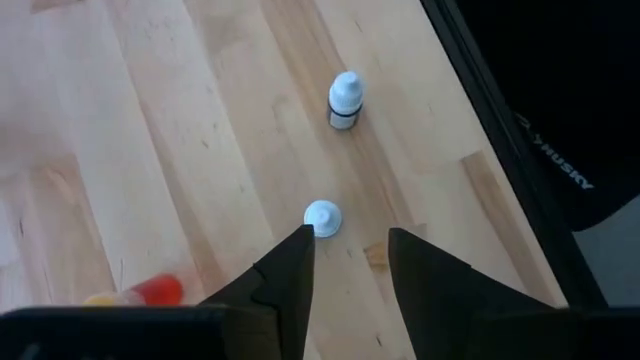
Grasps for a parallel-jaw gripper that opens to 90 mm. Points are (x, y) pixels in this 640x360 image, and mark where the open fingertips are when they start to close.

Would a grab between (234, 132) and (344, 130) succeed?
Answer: No

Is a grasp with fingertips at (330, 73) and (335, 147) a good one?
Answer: Yes

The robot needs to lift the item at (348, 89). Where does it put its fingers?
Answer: [[341, 61], [344, 159]]

